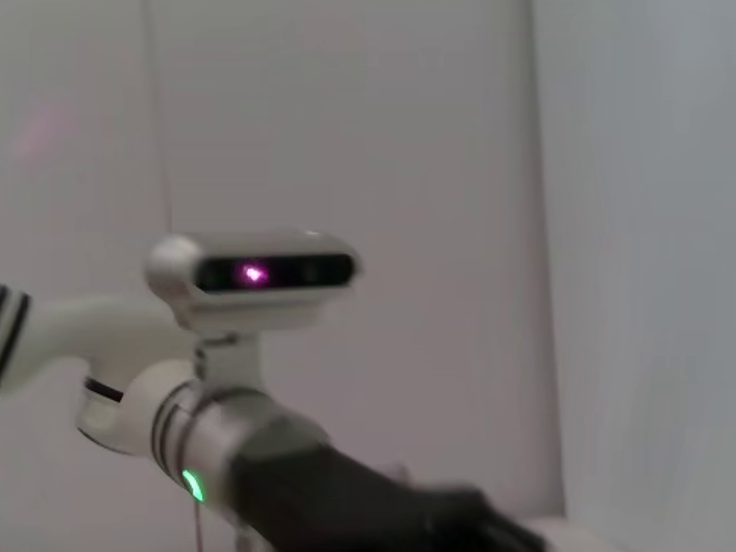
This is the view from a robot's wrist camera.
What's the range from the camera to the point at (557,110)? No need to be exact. About 859 millimetres
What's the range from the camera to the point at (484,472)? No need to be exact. About 891 millimetres
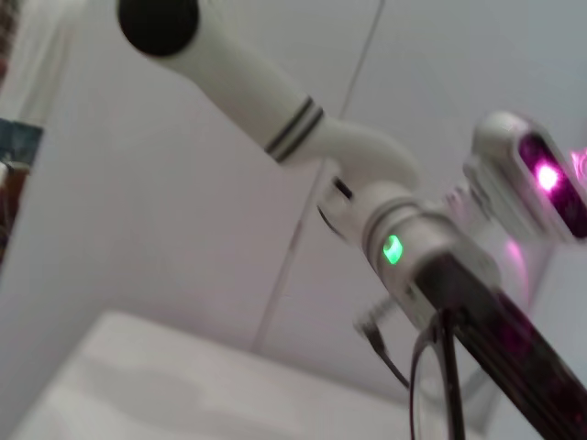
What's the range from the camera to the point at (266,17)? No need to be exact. About 737 millimetres
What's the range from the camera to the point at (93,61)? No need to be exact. About 758 millimetres
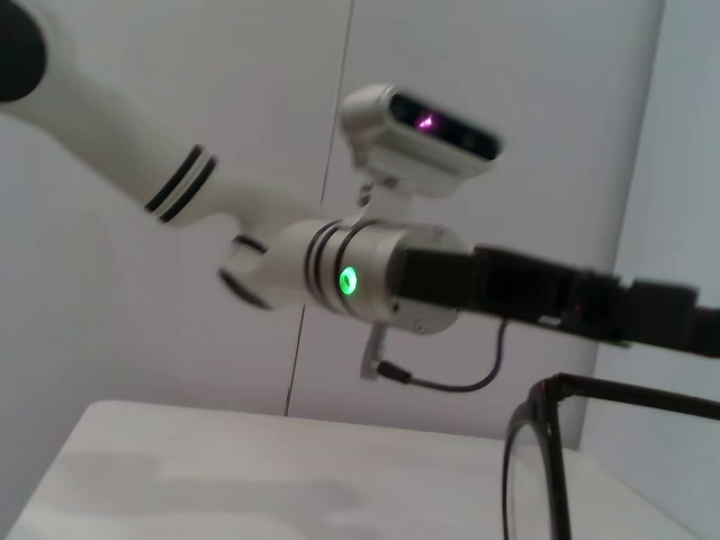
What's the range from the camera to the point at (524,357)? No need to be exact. About 819 millimetres
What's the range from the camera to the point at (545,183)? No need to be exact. About 792 millimetres
